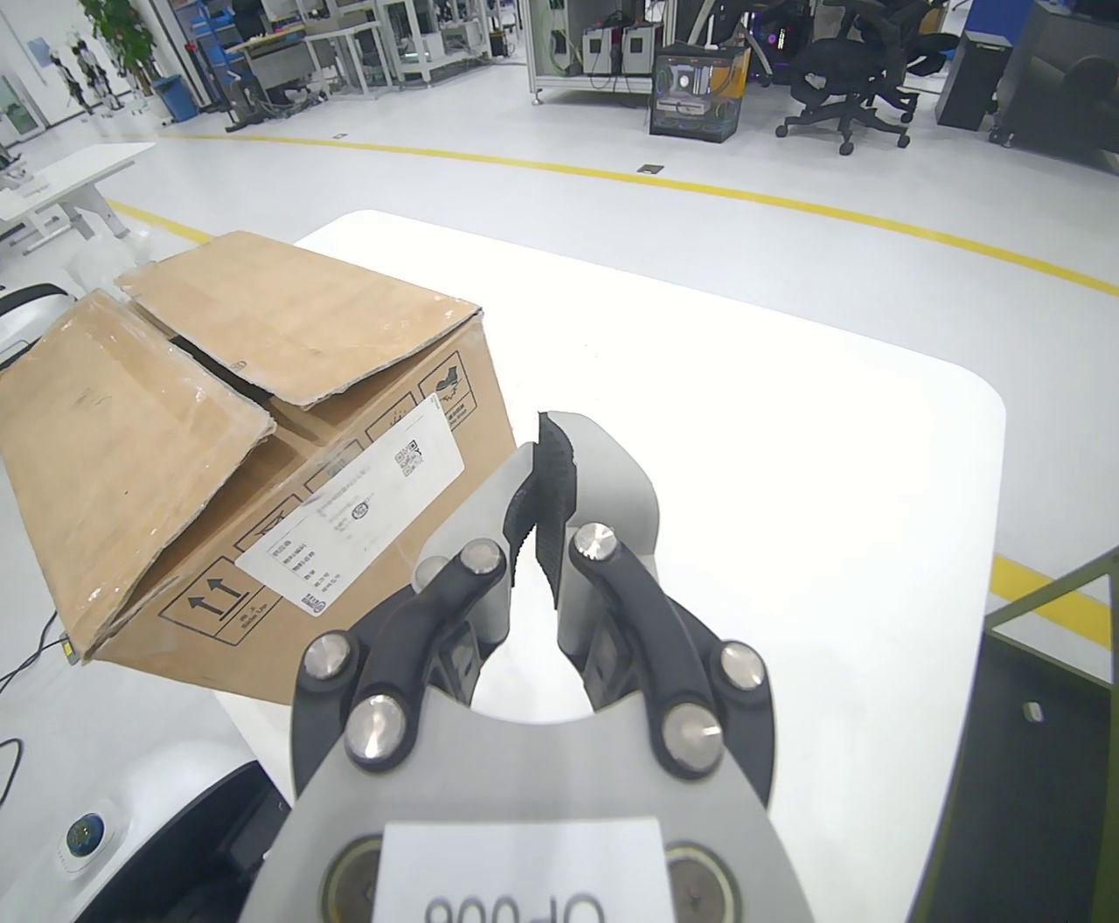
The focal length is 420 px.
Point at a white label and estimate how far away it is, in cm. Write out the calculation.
Position in the image: (316, 549)
Endpoints: (275, 589), (451, 433)
Apparent span = √((451 - 275)² + (589 - 433)²) = 235 px
Real span ≈ 12.7 cm
Distance = focal length · real span / apparent span = 420 · 12.7 / 235 = 22.7 cm
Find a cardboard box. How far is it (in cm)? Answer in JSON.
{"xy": [184, 424], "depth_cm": 19.9}
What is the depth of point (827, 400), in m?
0.373
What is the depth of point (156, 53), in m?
3.976
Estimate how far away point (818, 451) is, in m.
0.344
